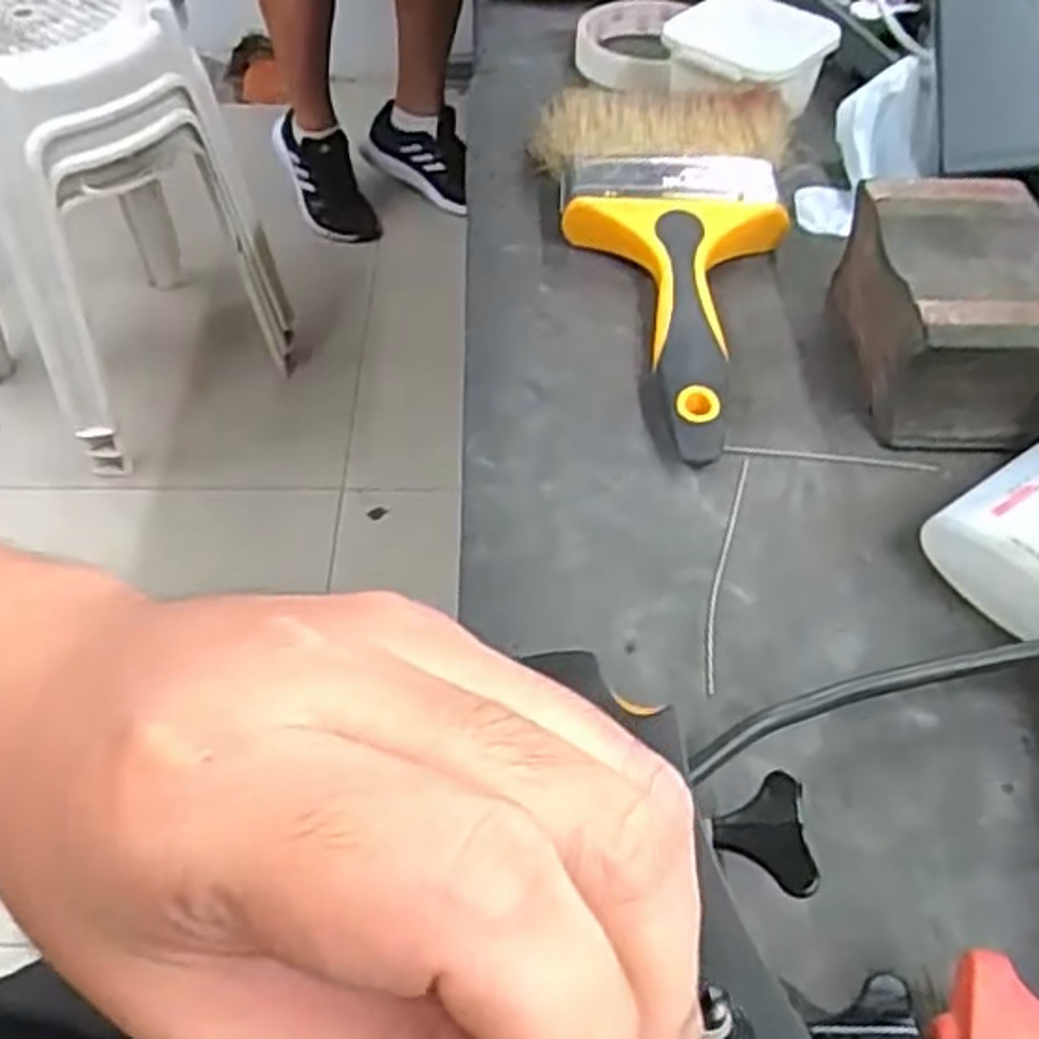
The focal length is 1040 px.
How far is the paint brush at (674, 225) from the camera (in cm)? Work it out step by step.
Opposite edges: (693, 91), (693, 466)
Real size across the view ≈ 16.1 cm
Apparent size = 466 − 91 = 375 px
Depth = focal length × real size / apparent size = 1040 × 16.1 / 375 = 44.7 cm
